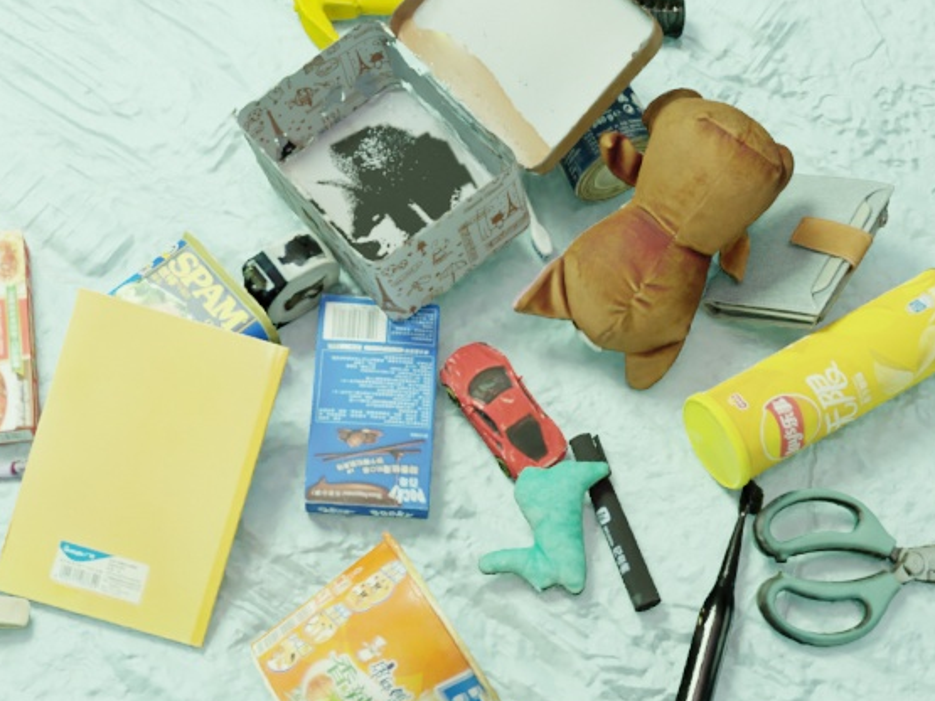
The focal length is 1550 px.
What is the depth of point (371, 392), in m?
1.054
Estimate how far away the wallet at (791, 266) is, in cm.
111.1
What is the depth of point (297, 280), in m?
1.056
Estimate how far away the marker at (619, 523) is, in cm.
106.1
